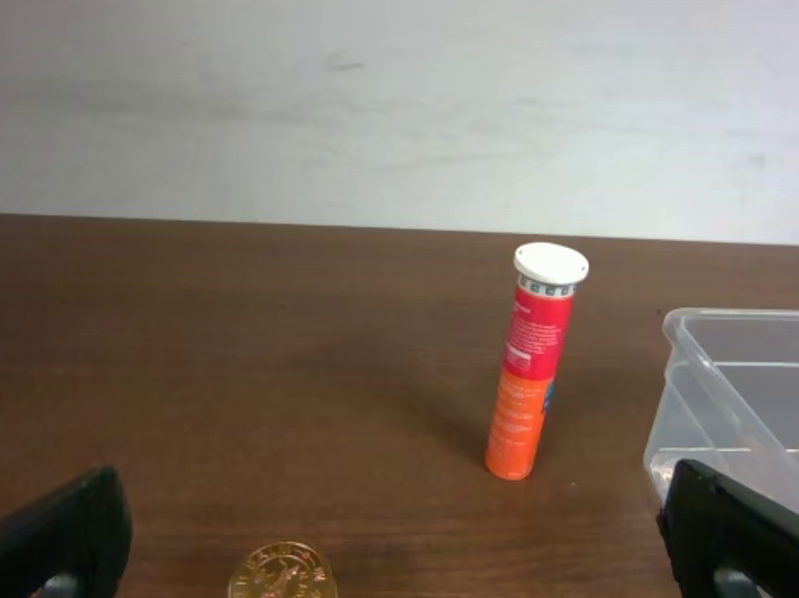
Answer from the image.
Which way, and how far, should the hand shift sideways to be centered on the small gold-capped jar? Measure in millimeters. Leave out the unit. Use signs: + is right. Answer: -54
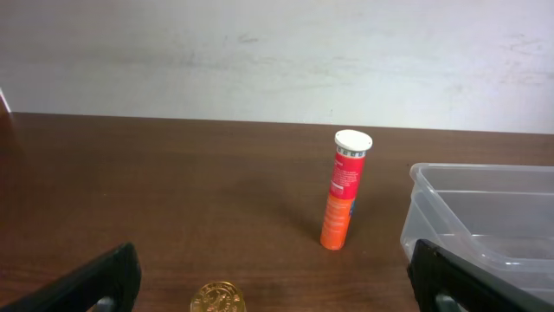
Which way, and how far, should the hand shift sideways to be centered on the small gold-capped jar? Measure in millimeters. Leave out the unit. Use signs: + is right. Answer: -53
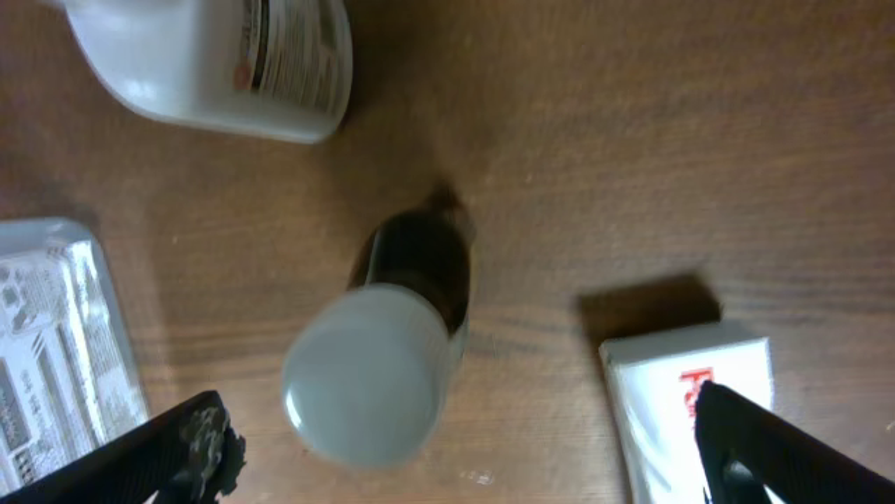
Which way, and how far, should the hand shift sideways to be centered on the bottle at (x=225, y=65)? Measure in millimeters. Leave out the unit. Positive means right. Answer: -47
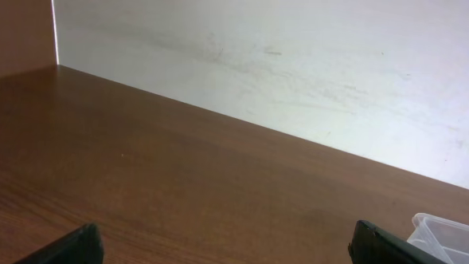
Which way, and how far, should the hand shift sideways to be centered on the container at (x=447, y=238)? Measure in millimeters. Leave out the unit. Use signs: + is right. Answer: 243
